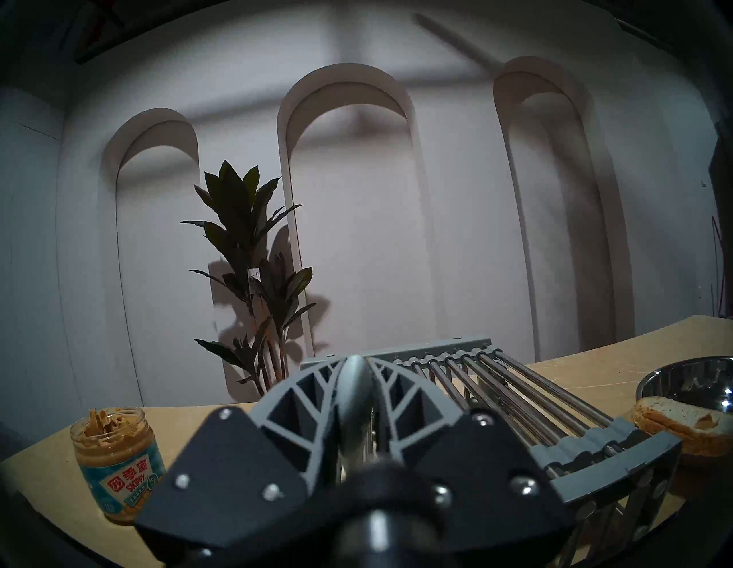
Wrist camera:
Q: How far into the scene is the point at column 519, row 152, counting from the camera?
A: Around 5.6ft.
Q: Say the depth of the point at column 208, row 317.
A: Estimated at 5.6ft.
Q: Roughly how far is the point at column 439, row 98 from the point at column 475, row 308 in the actual scene?
A: My estimate is 4.1ft.
Q: Of the point at column 214, row 184 and the point at column 230, row 20, which is a longer way from the camera?
A: It would be the point at column 230, row 20.
Q: distance from camera to the point at column 439, row 98?
A: It's about 5.0ft away.
Q: What's the depth to the point at column 417, row 145?
A: About 5.2ft from the camera.
Q: What's the depth to the point at column 475, row 308?
A: 5.0ft or so.
Q: Roughly how far is the point at column 417, row 145 from the point at column 519, row 152 in the actual scene?
A: Looks like 2.4ft.
